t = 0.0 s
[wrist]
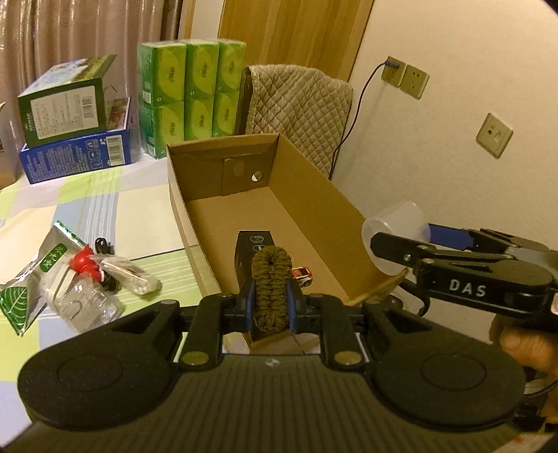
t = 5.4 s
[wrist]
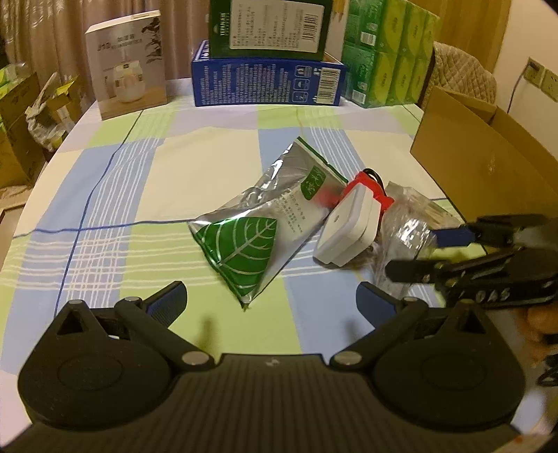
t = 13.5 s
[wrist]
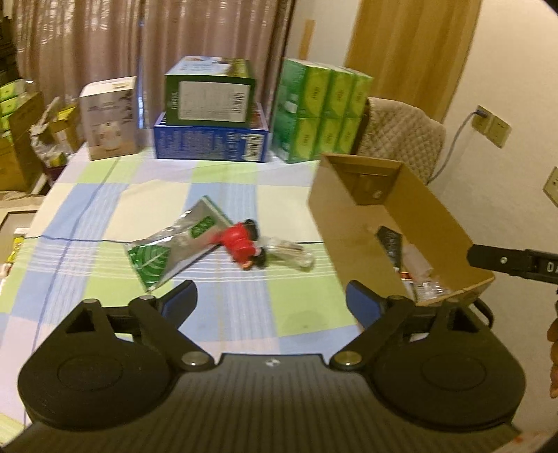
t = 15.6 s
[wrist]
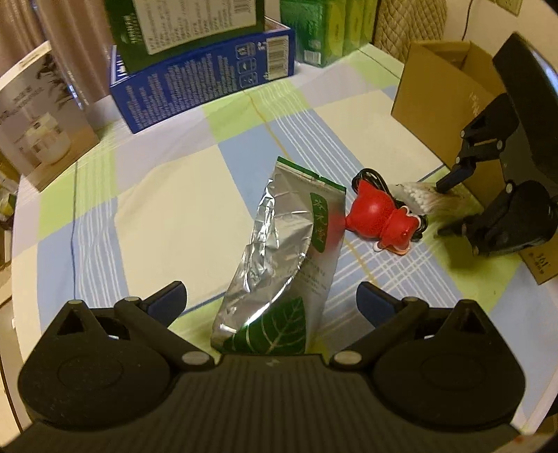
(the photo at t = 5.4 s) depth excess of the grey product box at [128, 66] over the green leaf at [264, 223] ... 12 cm.
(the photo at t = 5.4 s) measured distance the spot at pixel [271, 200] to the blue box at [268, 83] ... 30 cm.
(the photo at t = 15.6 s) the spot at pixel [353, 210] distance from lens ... 23 cm.
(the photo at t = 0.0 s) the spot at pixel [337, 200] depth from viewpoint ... 37 cm.
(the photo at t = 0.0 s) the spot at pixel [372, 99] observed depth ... 77 cm.
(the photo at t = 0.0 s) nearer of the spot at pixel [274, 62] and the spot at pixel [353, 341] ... The spot at pixel [353, 341].
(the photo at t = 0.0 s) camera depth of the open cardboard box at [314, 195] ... 42 cm.
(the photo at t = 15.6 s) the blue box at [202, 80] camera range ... 32 cm.
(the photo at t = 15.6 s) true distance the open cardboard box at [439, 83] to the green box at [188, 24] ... 31 cm.
